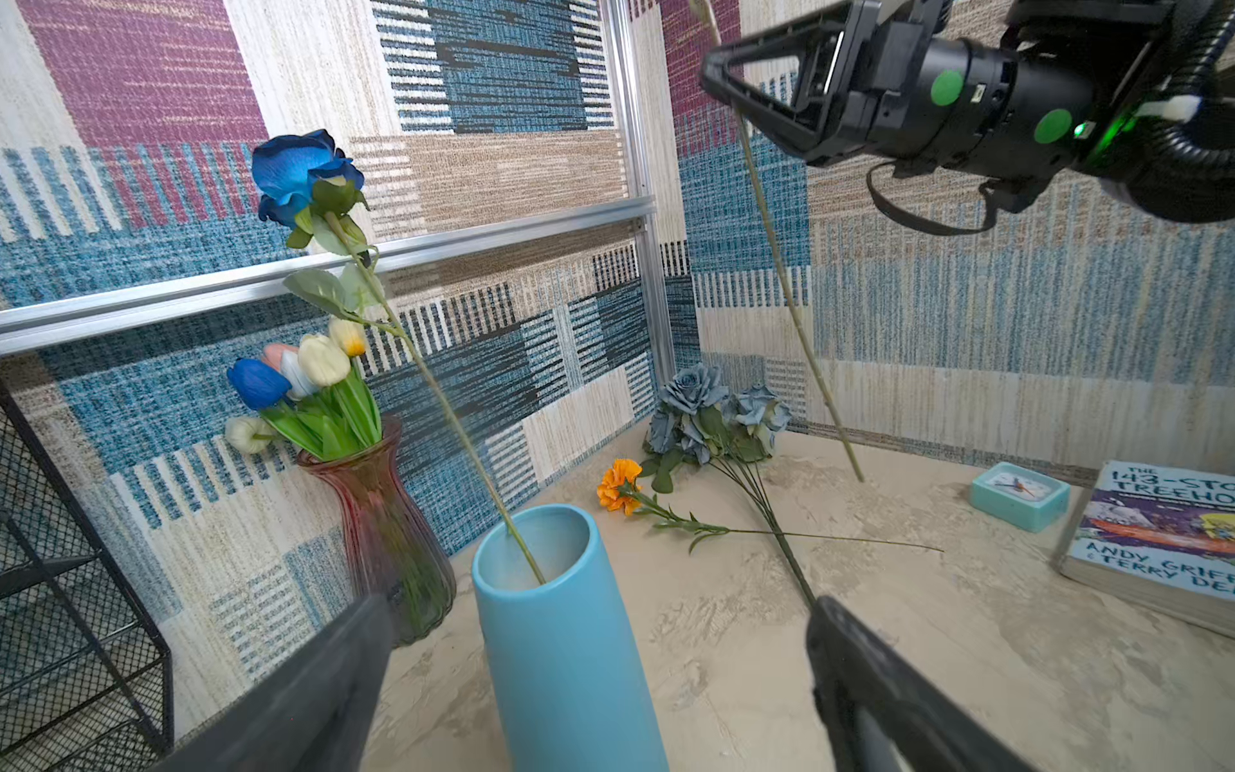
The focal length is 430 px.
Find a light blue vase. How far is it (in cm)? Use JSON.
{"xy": [576, 711], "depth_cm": 21.6}
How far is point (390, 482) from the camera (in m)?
0.443
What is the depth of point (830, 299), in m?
0.667
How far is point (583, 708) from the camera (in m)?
0.218
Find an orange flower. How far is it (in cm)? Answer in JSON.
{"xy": [624, 473], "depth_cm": 60.5}
